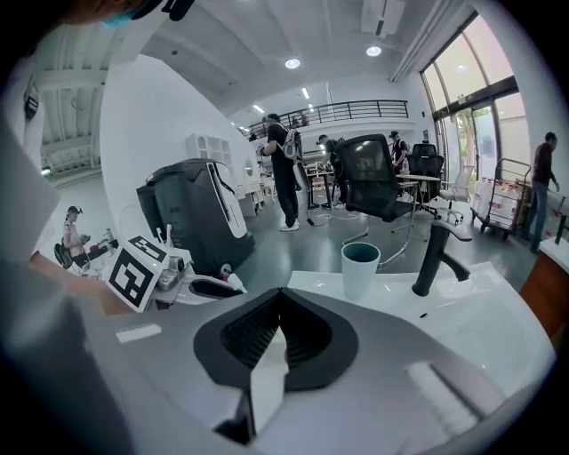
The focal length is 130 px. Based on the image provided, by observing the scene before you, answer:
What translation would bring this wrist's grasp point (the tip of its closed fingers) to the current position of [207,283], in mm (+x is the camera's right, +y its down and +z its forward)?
(-110, 42, 79)

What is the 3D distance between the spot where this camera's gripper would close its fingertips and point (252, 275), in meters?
1.191

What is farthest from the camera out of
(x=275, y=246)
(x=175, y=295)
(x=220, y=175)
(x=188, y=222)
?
(x=275, y=246)

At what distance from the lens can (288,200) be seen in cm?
184.7

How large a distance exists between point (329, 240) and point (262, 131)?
21.862 ft

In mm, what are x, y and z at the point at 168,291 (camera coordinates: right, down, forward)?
(-135, 83, 121)

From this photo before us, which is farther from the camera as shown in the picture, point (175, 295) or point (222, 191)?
point (222, 191)

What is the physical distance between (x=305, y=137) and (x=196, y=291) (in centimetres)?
606.8

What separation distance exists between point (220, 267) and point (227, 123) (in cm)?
379.9

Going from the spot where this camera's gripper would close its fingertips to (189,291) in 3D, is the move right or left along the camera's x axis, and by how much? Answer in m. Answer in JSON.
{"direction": "left", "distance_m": 0.113}

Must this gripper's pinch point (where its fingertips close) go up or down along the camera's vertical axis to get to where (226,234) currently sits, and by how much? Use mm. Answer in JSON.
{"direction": "down", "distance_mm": 59}

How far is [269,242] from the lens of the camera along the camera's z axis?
178.5 cm

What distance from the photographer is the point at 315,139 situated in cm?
501.4

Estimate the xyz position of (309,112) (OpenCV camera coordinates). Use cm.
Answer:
(122.2, -482.5, 485.1)

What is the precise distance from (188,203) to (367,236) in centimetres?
180.1

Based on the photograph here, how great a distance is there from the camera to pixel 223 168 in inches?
48.98

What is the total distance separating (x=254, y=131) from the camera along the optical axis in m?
6.039

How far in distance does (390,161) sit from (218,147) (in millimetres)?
3146

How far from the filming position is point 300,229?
199.2 cm

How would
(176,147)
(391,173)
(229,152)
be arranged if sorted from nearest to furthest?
(391,173)
(176,147)
(229,152)

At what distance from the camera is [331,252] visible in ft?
4.200

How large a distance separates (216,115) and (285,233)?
3413 millimetres

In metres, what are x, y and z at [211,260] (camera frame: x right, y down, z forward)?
(-0.614, 0.333, 1.066)

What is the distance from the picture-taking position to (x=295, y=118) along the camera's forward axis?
17.281ft

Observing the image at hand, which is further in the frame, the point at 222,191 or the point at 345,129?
the point at 345,129

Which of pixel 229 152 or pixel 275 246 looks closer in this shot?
pixel 275 246

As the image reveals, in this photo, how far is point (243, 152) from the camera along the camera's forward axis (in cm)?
376.0
